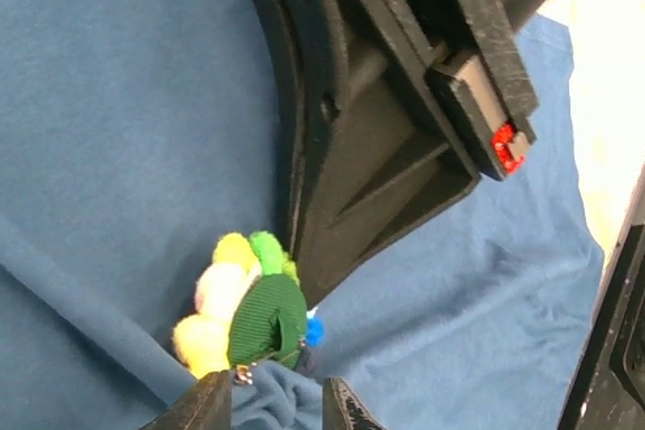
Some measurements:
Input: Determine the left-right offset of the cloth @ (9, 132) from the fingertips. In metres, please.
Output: 0.078 metres left.
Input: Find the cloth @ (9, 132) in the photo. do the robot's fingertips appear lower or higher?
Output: The robot's fingertips are lower in the photo.
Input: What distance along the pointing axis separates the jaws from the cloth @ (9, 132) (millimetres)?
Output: 62 millimetres or so.
